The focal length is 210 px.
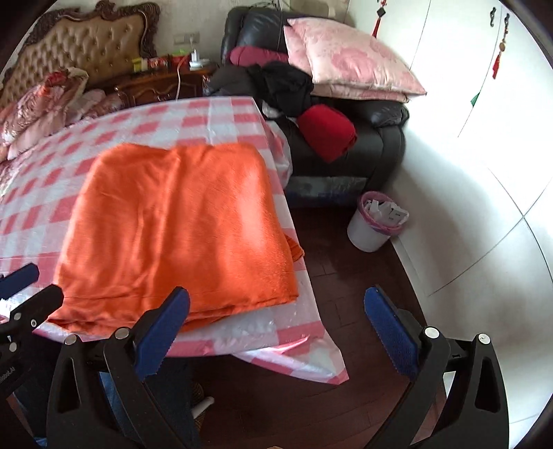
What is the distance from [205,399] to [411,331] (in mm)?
736

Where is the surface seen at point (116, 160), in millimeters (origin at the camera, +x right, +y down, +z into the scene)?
(-220, -94, 219)

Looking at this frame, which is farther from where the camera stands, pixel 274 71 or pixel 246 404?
pixel 274 71

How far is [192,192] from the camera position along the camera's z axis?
22.2 cm

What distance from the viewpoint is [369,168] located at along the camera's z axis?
0.856 metres

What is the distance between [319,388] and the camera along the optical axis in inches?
24.42

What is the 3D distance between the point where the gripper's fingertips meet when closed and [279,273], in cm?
3.6

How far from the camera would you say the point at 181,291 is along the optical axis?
0.097 metres

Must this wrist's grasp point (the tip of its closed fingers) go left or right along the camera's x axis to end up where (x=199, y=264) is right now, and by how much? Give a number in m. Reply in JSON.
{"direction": "left", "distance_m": 0.070}

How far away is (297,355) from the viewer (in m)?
0.203

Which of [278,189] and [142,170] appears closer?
[142,170]

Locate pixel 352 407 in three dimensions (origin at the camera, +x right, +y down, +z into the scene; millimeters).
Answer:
(287, 686, 577)

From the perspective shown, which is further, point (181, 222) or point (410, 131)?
point (410, 131)

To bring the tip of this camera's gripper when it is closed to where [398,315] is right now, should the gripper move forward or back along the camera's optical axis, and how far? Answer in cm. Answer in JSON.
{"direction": "back", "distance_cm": 5.3}

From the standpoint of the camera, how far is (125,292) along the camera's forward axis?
0.475 feet

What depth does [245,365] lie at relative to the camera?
2.116 feet

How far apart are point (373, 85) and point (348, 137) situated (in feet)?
0.950

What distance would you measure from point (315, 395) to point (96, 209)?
0.834 m

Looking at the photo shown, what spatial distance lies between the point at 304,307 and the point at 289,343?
39 millimetres

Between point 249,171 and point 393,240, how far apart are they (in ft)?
3.333

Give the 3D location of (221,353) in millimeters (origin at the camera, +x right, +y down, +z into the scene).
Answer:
(-50, 110, 163)

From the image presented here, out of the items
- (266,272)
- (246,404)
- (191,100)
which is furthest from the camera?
(246,404)

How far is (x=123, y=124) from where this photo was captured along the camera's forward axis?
0.374 meters

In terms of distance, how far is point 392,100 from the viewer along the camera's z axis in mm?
743

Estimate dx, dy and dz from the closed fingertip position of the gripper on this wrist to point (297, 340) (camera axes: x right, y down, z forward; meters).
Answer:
(0.016, 0.066, 0.051)

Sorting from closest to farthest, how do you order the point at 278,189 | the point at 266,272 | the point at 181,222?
1. the point at 266,272
2. the point at 181,222
3. the point at 278,189

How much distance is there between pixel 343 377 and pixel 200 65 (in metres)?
1.410
